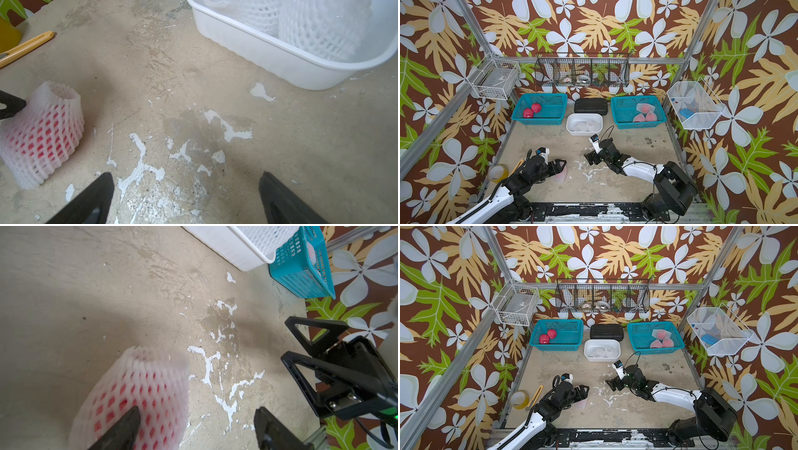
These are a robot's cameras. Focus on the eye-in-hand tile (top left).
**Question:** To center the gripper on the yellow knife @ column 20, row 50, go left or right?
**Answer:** Left, as far as I can tell.

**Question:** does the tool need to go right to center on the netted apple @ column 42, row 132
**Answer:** No

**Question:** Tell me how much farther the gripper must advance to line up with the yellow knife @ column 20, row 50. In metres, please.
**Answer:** Roughly 0.268m.

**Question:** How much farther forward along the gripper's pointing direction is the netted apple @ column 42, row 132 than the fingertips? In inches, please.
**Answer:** About 3.0in along the axis.

